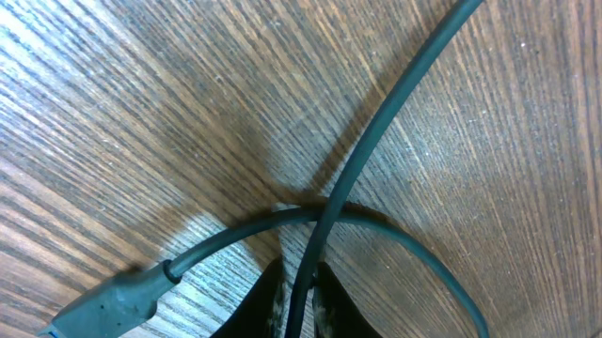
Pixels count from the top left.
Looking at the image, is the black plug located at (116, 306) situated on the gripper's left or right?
left
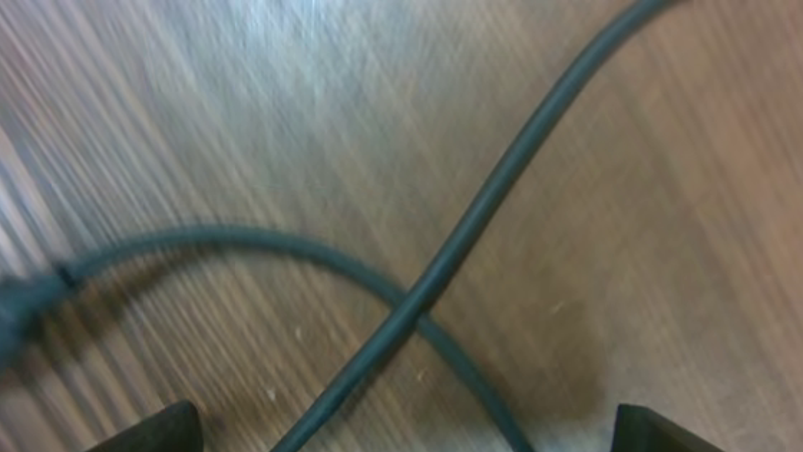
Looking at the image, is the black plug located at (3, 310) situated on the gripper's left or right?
left
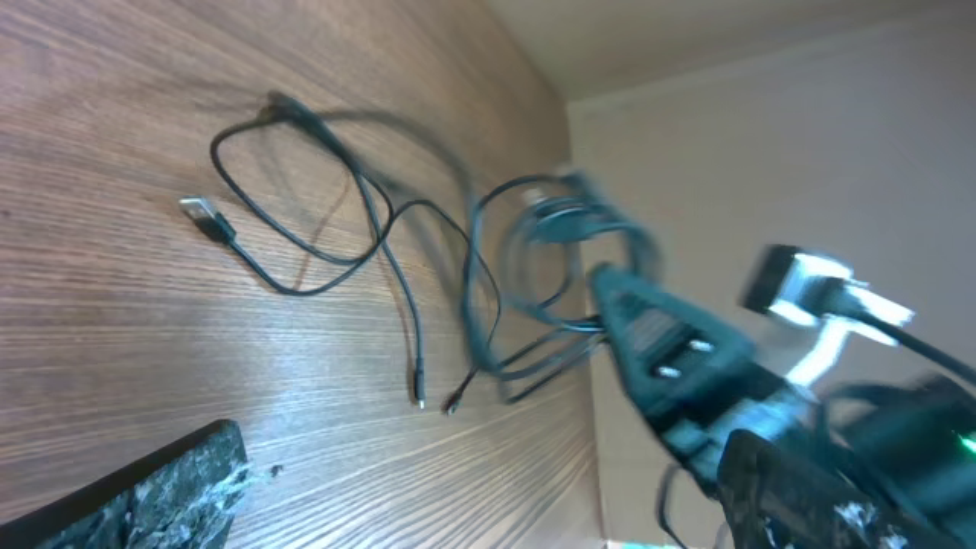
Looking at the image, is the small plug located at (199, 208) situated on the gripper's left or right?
left
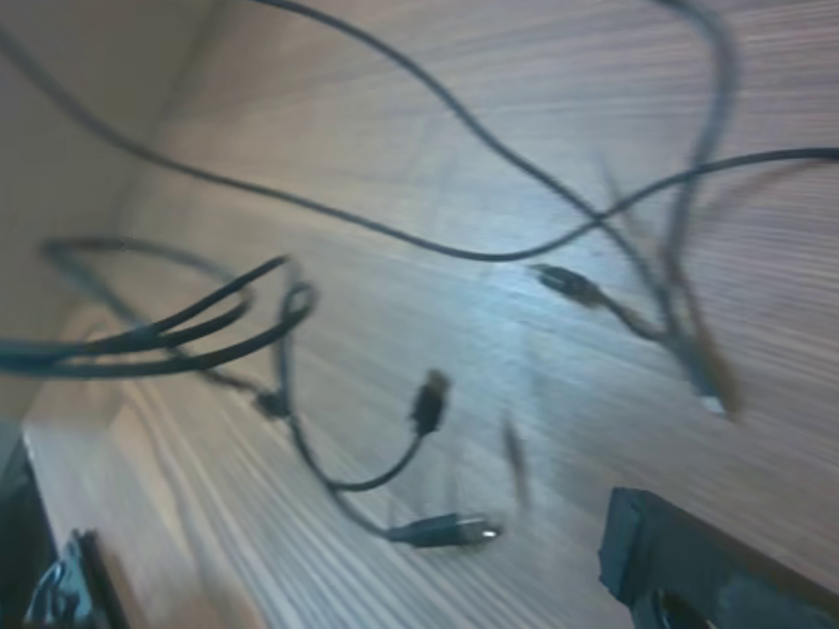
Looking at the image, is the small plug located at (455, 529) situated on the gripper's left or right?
right
